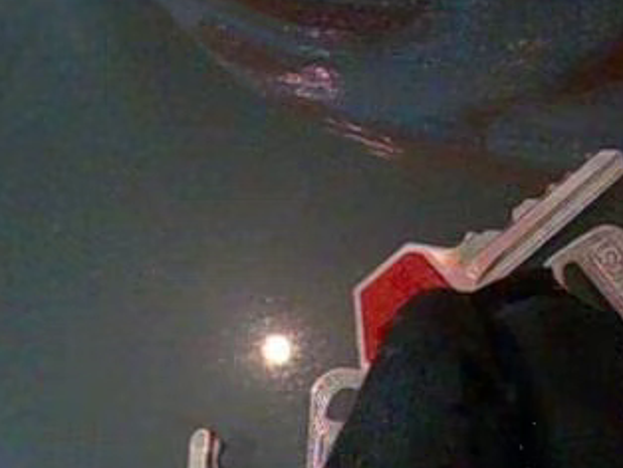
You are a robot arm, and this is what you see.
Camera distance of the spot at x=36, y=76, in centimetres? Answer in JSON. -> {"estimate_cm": 15.1}
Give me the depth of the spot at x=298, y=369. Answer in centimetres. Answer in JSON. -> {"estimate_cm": 12.4}
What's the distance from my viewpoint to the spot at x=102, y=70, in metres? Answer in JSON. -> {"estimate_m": 0.148}
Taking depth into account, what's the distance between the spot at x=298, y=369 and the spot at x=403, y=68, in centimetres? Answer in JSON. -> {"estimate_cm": 5.7}
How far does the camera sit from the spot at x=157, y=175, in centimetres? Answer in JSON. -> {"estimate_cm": 13.9}
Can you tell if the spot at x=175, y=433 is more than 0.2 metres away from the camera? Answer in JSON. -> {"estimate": false}
